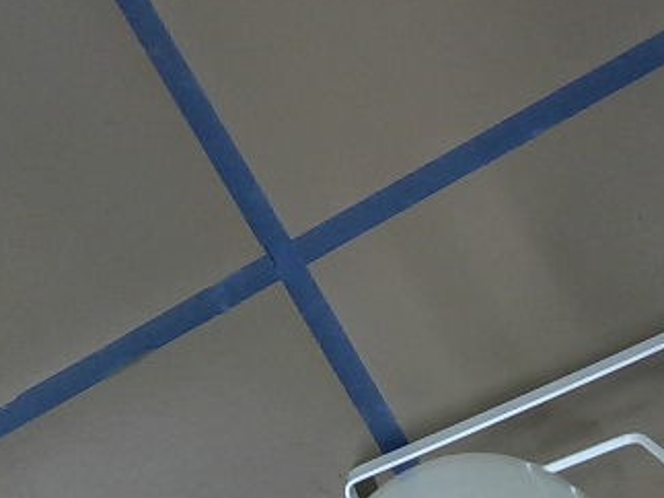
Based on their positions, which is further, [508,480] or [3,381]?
[3,381]

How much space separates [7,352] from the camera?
0.34 m

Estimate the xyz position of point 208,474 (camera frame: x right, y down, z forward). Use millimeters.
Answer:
(-44, 80, 338)

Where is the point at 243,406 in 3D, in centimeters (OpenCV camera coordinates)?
(-3.1, 5.5, 33.6)

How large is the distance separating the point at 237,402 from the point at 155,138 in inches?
3.71

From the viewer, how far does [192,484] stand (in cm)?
33.9

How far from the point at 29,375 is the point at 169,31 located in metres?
0.13

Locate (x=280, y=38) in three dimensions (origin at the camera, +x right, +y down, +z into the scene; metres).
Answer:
(-0.017, -0.069, 0.327)

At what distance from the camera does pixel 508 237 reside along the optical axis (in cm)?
32.4

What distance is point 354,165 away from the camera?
32.7cm

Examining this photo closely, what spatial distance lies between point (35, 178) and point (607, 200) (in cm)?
19.4

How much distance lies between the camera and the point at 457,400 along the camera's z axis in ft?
1.07

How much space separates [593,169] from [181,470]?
0.581ft

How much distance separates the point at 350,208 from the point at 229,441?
92 mm

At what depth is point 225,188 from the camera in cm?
33.2

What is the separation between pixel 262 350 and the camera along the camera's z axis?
0.33 meters

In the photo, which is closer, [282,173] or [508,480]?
[508,480]

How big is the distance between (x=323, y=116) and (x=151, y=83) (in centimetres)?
5.9

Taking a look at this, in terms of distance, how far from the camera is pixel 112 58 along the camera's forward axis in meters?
0.33

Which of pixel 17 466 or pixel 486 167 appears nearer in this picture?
pixel 486 167

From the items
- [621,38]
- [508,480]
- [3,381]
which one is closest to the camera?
[508,480]

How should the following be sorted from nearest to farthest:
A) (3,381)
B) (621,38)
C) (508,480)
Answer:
(508,480)
(621,38)
(3,381)

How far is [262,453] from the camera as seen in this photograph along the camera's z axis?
0.34 m
